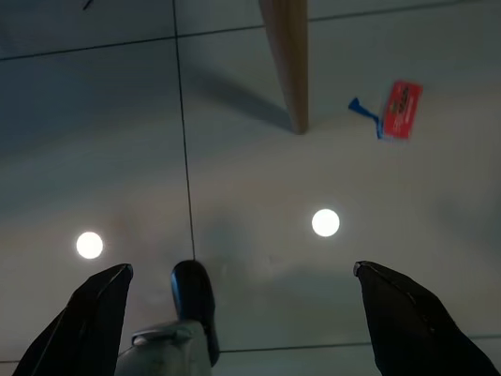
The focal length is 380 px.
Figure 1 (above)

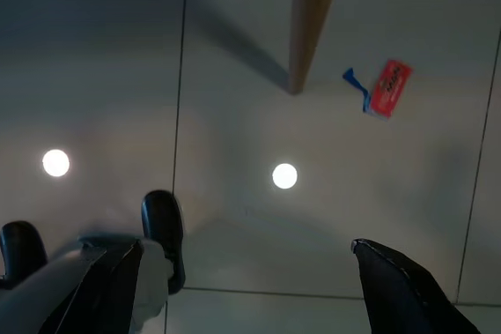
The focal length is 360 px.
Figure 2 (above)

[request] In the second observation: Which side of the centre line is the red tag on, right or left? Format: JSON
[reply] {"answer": "right"}
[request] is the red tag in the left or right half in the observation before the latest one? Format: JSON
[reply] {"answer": "right"}
